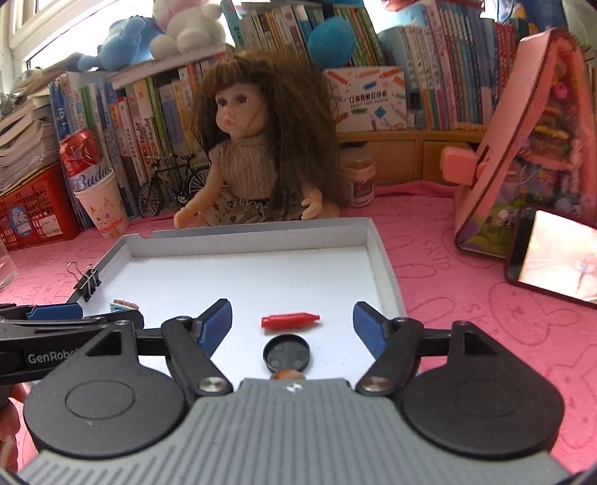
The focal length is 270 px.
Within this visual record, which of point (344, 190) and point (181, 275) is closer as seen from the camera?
point (181, 275)

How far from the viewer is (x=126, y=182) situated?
0.42 m

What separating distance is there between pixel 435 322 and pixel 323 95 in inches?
10.19

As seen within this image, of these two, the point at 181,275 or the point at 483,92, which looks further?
the point at 483,92

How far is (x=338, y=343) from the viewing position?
193 mm

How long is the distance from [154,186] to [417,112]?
42.9cm

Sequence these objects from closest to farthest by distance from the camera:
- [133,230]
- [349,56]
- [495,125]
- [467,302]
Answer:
[467,302] → [495,125] → [349,56] → [133,230]

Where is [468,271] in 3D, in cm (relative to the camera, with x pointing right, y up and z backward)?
(17.3, -3.3, -23.8)

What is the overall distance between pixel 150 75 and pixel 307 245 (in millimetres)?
359

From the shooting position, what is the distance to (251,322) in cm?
22.0

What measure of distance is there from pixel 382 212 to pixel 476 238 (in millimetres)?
134

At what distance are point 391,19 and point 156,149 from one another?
478mm

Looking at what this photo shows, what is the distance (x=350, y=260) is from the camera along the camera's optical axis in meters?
0.27

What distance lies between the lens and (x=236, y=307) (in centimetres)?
23.5

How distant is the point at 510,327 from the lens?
0.563 feet

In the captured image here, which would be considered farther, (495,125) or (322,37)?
(322,37)

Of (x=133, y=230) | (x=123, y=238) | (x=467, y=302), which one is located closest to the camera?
(x=467, y=302)

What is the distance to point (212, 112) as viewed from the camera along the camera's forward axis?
30.3cm

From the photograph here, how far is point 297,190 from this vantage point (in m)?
0.32

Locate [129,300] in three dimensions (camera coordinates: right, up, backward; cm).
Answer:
(-17.2, -6.6, -24.9)

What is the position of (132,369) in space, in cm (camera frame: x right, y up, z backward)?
(-4.1, -3.3, -5.5)

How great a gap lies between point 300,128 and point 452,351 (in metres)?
0.26

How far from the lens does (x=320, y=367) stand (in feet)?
0.58
